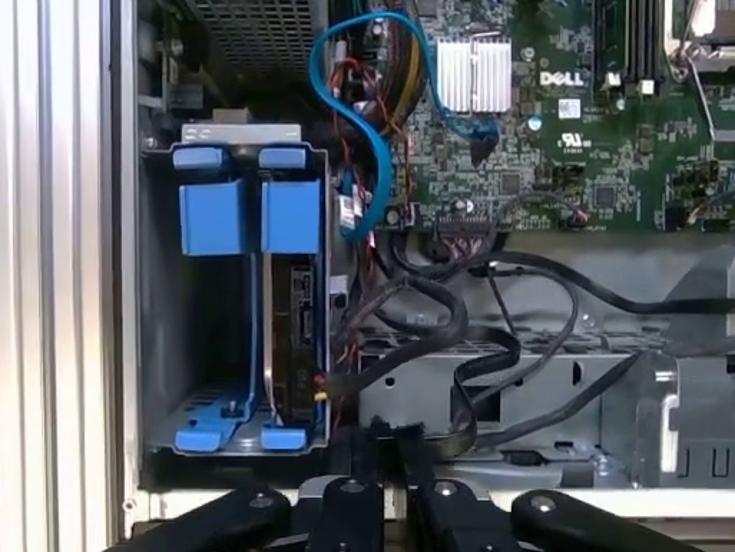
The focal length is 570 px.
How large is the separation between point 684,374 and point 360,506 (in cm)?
22.8

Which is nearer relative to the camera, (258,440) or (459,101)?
(258,440)

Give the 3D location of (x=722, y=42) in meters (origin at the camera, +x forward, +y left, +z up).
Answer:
(0.353, -0.215, 0.142)

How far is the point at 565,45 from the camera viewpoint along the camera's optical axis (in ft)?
1.148

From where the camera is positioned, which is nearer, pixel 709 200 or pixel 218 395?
pixel 218 395

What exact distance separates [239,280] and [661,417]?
9.57 inches

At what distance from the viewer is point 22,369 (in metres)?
0.352

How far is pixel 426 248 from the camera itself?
35.5cm

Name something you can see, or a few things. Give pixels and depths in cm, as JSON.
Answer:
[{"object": "disk", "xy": [290, 214], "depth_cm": 20.8}]

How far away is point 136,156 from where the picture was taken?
199mm

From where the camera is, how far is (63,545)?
0.353m

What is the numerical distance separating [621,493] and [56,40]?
1.303ft

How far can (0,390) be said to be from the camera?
35.1cm

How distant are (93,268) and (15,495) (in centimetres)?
15.5

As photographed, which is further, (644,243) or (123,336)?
(644,243)

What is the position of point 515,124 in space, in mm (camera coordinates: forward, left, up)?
(350, -90, 92)

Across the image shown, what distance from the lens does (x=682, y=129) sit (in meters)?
0.358

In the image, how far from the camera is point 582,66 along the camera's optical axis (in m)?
0.351
